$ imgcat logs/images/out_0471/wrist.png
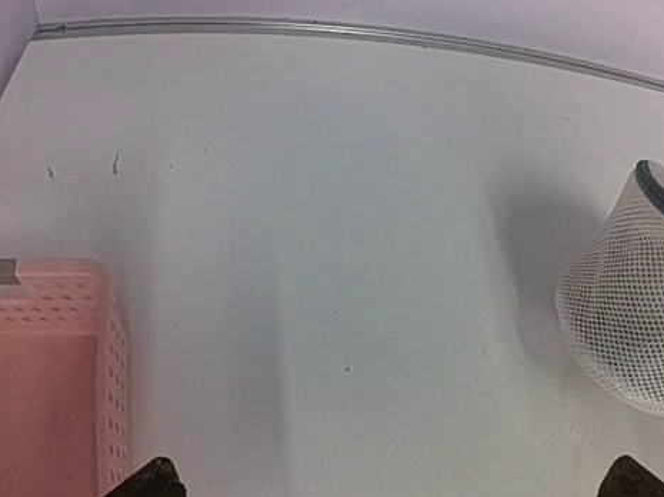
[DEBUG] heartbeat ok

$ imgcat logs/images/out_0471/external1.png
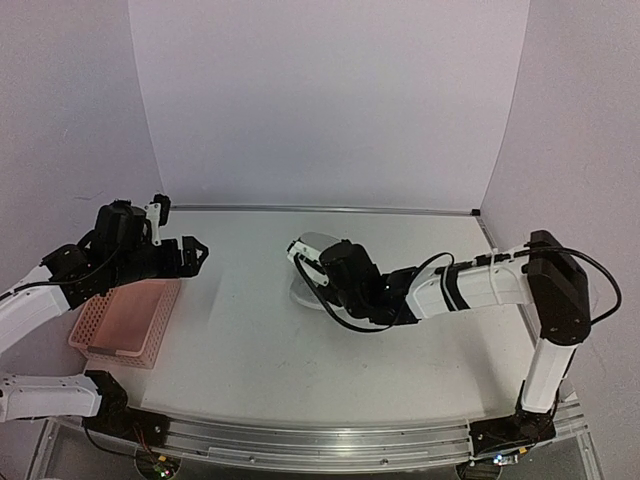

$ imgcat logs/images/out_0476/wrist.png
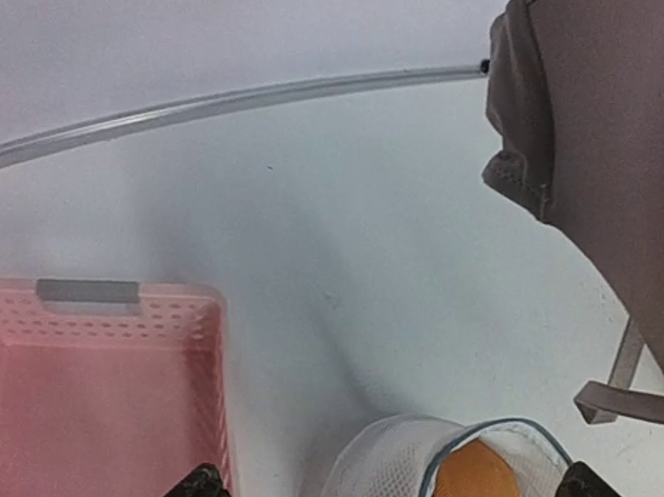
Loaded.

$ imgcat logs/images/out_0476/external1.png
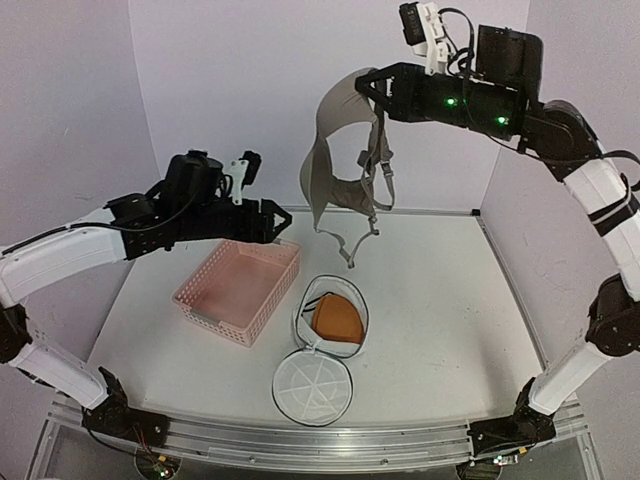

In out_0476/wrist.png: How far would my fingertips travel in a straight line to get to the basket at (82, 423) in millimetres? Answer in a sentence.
Measured from the fingertips, the basket at (82, 423) is 338 mm away.
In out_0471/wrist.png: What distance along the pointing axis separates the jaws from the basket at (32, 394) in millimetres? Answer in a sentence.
The forward distance from the fingertips along the approach axis to the basket at (32, 394) is 130 mm.
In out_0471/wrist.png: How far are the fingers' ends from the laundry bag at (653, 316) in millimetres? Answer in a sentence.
The gap between the jaw tips and the laundry bag at (653, 316) is about 246 mm.
